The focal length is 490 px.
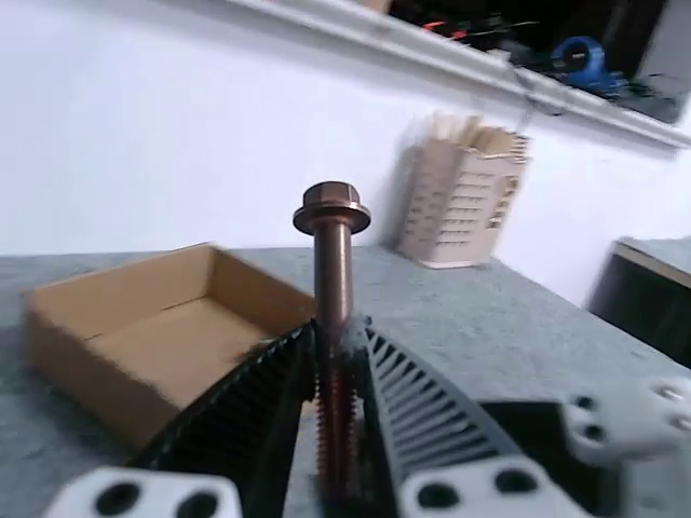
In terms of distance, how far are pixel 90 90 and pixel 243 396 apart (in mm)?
371

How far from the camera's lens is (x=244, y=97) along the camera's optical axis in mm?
456

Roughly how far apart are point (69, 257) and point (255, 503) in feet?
1.401

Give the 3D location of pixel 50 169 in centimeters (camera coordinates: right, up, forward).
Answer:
(-23.7, 7.1, 39.1)

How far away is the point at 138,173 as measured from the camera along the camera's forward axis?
432mm

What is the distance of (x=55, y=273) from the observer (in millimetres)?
408

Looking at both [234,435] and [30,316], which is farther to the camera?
[30,316]

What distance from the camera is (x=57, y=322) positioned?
0.868 feet

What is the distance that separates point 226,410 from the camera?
0.096 m

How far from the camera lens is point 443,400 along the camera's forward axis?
0.092m

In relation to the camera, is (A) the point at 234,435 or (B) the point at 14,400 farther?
(B) the point at 14,400

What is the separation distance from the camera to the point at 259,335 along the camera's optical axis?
392 mm

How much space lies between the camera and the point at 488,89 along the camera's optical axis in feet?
2.099

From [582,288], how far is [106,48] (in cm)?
98.3

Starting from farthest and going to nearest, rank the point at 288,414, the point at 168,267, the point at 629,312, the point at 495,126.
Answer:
the point at 629,312
the point at 495,126
the point at 168,267
the point at 288,414

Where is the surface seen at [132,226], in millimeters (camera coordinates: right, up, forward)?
(-196, 30, 449)

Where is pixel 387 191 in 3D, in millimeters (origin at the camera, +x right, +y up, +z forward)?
(53, 85, 614)

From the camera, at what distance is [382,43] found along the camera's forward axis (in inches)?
19.51

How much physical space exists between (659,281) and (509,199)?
647mm

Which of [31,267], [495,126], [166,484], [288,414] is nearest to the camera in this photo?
[166,484]

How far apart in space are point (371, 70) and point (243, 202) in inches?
7.78

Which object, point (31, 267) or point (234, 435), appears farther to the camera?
point (31, 267)

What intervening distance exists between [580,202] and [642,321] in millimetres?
413
